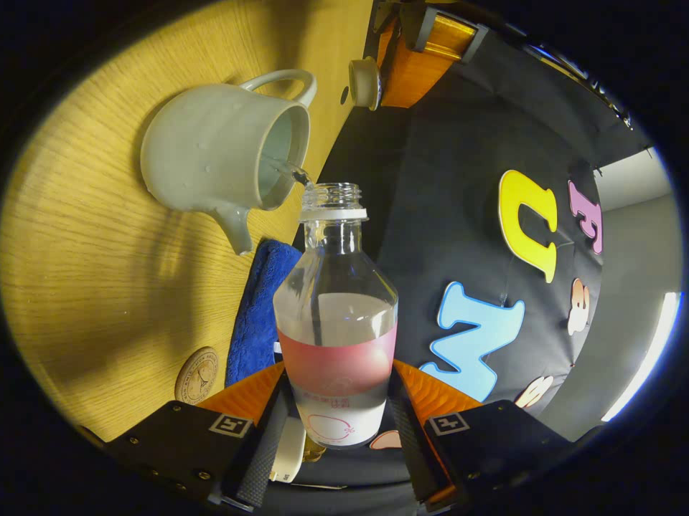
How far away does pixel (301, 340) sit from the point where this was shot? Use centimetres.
8.2 centimetres or so.

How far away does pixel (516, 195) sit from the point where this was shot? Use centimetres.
49.2 centimetres or so.

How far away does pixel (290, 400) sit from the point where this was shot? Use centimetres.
10.4 centimetres or so.

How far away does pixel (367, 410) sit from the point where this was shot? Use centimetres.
9.4 centimetres or so.

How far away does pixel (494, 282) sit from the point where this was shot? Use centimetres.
47.5 centimetres or so.

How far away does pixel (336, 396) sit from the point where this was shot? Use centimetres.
8.5 centimetres or so.

